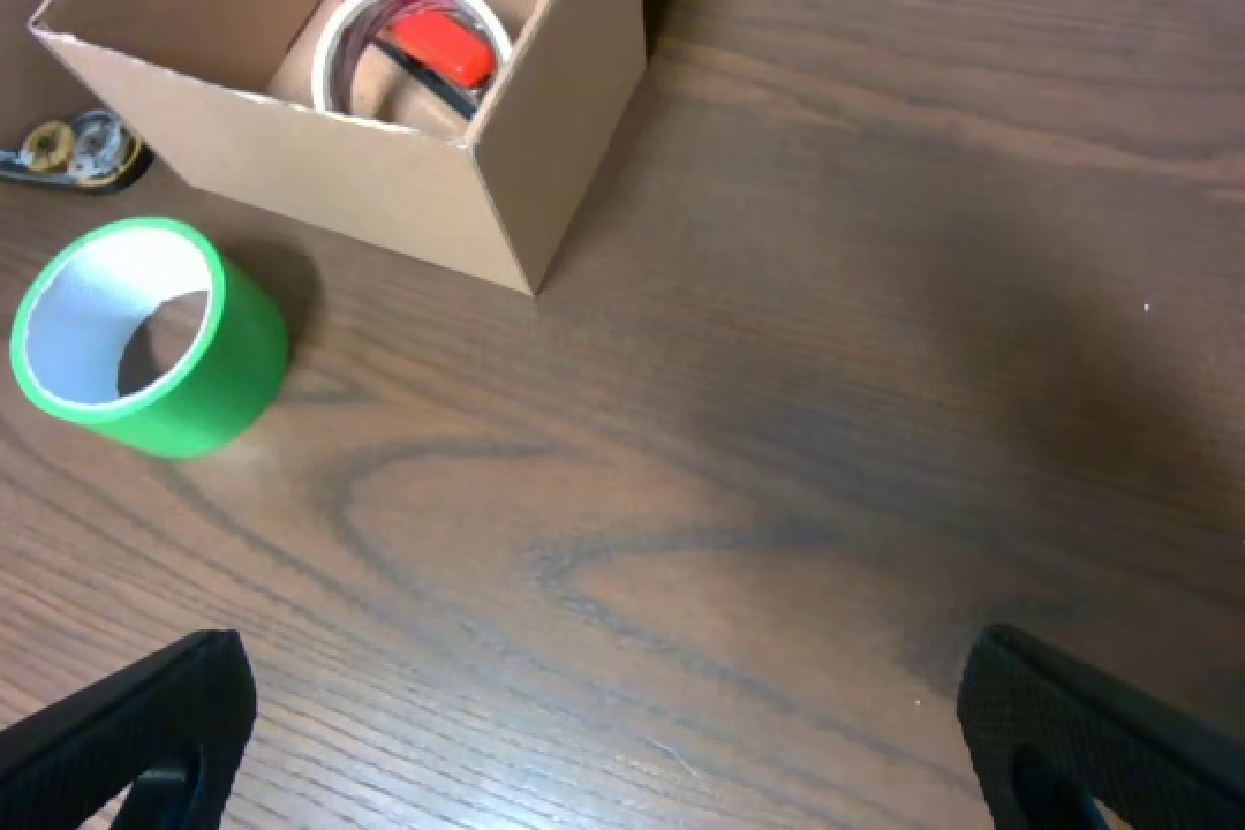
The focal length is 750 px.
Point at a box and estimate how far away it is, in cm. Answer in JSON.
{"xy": [462, 199], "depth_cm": 26.1}
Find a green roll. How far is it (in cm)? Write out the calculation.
Pixel: (144, 261)
Edges: (55, 260), (238, 432)
Size in the image = sqrt((238 - 55)**2 + (432 - 260)**2) = 251 px
True size ~ 9.7 cm
Depth = focal length * true size / size in the image = 750 * 9.7 / 251 = 29.0 cm
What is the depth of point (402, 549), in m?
0.293
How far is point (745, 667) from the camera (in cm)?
26.4
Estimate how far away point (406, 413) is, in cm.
31.2
